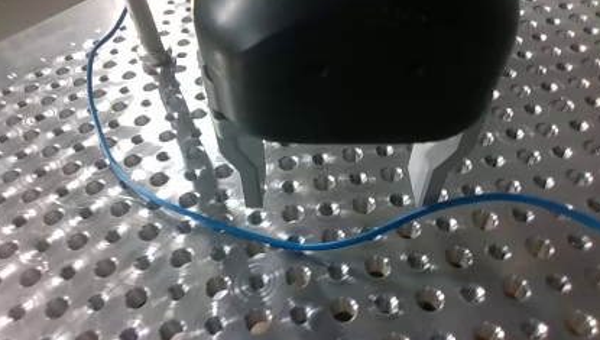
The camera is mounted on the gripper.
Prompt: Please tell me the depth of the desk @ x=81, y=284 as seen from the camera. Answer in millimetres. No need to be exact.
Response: 161 millimetres

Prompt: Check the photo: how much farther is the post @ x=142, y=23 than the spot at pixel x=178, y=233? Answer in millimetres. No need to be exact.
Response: 66 millimetres

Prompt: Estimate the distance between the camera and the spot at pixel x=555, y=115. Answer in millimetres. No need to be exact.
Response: 197 millimetres

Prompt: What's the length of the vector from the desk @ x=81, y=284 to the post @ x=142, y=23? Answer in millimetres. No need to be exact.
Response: 142 millimetres

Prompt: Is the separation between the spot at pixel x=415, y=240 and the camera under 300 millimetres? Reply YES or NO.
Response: YES

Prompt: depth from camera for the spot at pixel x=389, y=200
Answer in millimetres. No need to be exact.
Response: 174 millimetres

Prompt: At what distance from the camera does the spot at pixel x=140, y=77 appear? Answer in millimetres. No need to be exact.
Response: 251 millimetres

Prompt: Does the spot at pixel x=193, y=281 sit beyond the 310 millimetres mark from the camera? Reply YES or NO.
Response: NO

